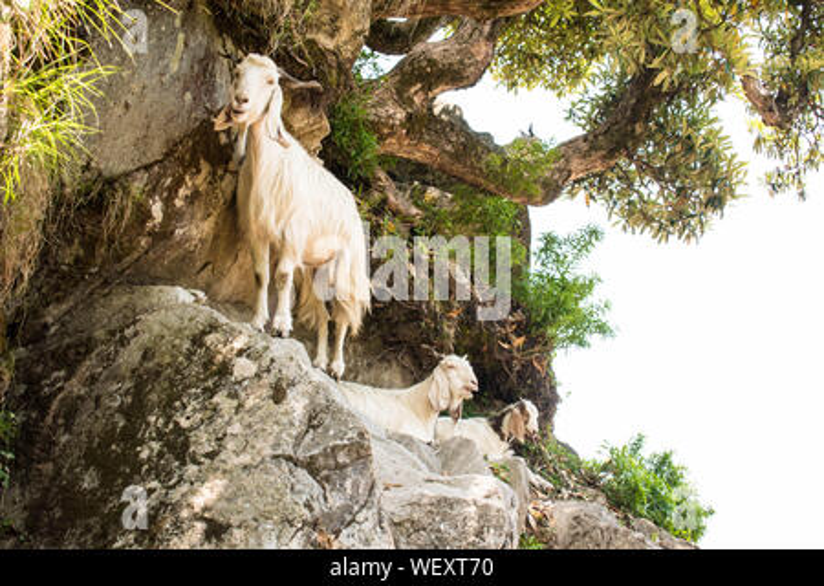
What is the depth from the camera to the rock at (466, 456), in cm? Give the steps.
Edge pixels: (437, 456), (484, 456)
Actual size across the line of sight: about 32.8 cm
Size in pixels = 484 - 437 = 47 px
Focal length: about 810 px
Distance = focal length * actual size / size in pixels = 810 * 32.8 / 47 = 565.3 cm
